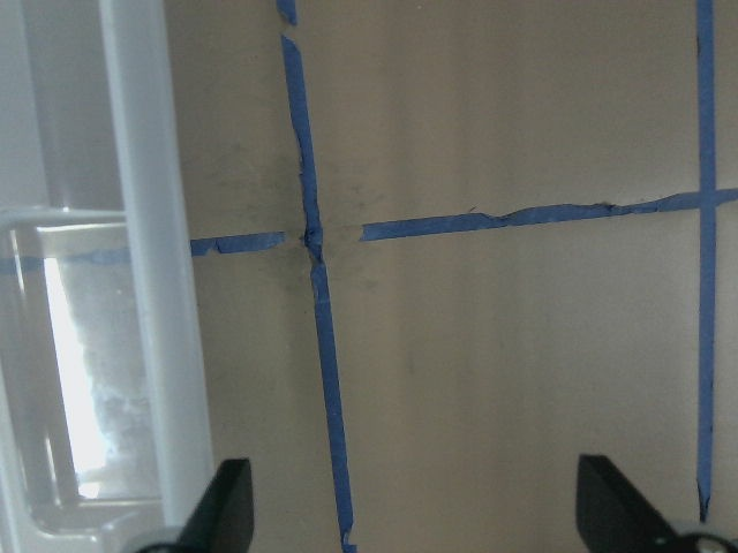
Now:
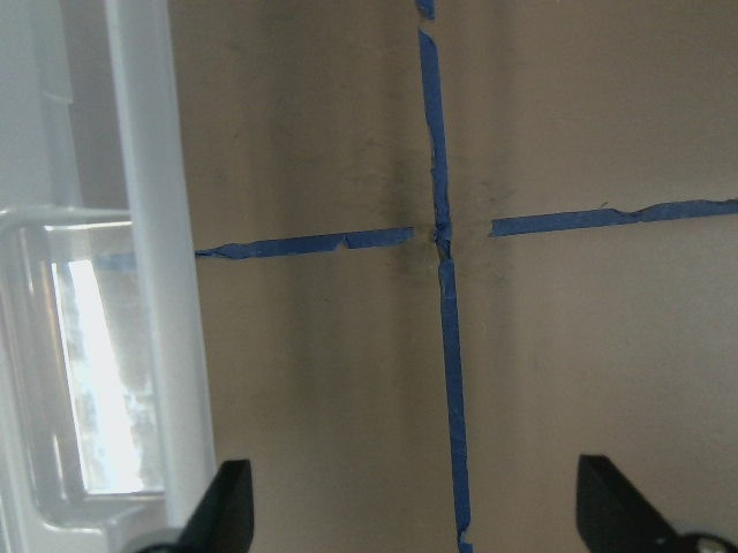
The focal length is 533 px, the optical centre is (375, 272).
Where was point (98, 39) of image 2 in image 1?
out of view
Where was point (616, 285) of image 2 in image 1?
[487, 288]
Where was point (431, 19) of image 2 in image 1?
[294, 24]
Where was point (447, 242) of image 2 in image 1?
[319, 247]
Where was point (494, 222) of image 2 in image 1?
[364, 227]
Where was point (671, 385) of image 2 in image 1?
[546, 386]
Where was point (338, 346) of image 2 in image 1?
[213, 351]
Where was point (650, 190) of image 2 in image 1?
[518, 195]
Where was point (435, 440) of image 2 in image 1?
[314, 443]
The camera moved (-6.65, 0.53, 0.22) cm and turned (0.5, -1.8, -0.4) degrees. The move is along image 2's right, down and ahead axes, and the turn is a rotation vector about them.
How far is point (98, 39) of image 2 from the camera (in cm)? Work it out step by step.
Same point in image 1: out of view, so can't triangulate
Estimated depth ≈ 29.7 cm
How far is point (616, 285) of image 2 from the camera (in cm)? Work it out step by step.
Same point in image 1: (487, 288)
Lens distortion: small
With the camera's turn undone = (487, 288) rotated by (-0.5, 1.8, 0.4) degrees = (505, 294)
Shift in x = 505 - 616 = -111 px
Pixels from centre = 505 - 375 = 130 px
Depth = (focal length · move right - pixels from centre · move ahead) / shift = (533 · (-6.65) - 130 · 0.22) / (-111) = (-3544.45 - 28.6) / (-111) = -3573.05 / (-111) = 32.2 cm
